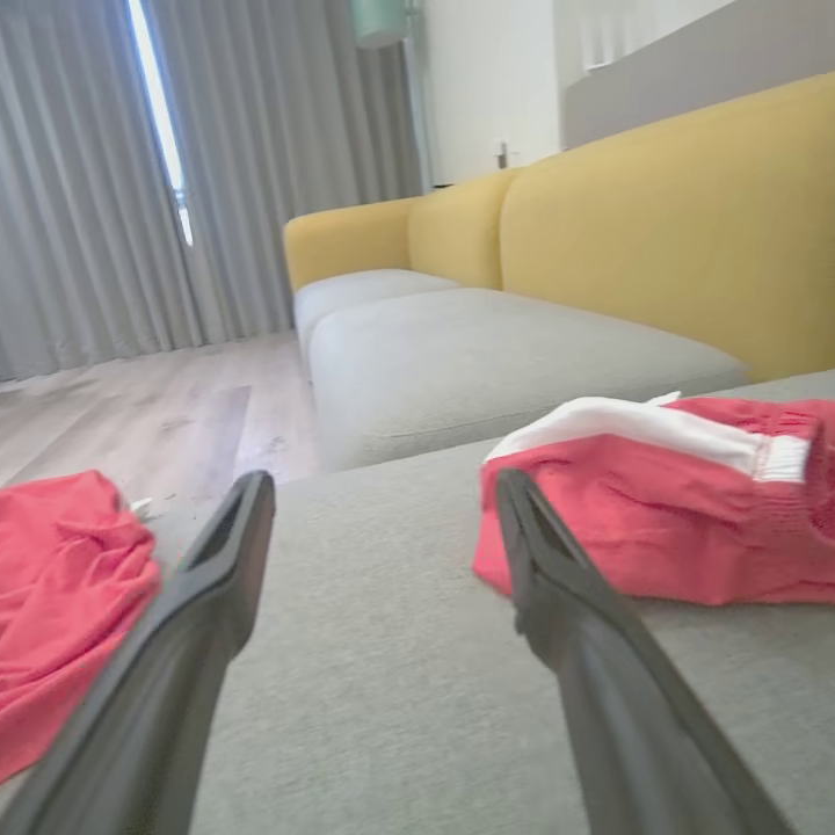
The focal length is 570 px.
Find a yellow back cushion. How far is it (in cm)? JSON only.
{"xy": [456, 216], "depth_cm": 200.6}
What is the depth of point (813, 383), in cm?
52.4
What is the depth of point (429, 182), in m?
3.417
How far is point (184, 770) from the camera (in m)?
0.065
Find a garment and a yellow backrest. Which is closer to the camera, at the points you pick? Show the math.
Garment: pixel (709, 491), depth ≈ 22.9 cm
Yellow backrest: pixel (785, 224), depth ≈ 70.5 cm
Comparison: 22.9 < 70.5
Closer to the camera: garment
